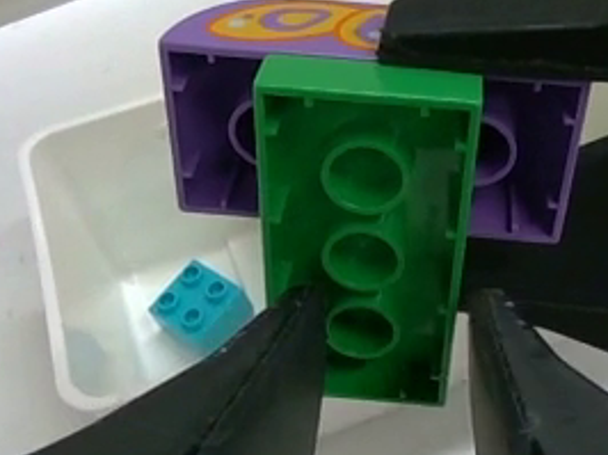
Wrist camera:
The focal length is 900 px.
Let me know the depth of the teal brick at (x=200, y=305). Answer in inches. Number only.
16.0
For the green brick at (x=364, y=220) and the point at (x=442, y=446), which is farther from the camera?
point at (x=442, y=446)
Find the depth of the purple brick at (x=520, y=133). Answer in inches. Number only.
5.6
